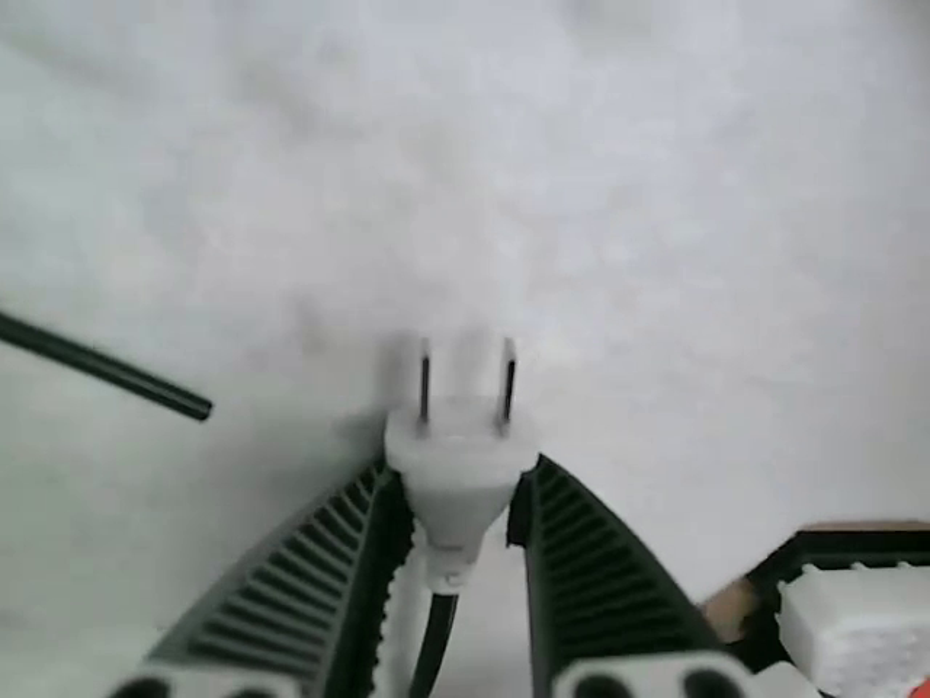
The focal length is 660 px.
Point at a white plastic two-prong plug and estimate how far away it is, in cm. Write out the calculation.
Pixel: (459, 451)
Opposite edges: (402, 478), (536, 445)
Apparent span = sqrt((536 - 402)^2 + (478 - 445)^2) = 138 px
Actual span ≈ 2.4 cm
Depth = focal length * actual span / apparent span = 660 * 2.4 / 138 = 11.5 cm
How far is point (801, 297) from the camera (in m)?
0.122
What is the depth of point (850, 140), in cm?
10.4
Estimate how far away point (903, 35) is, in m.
0.096
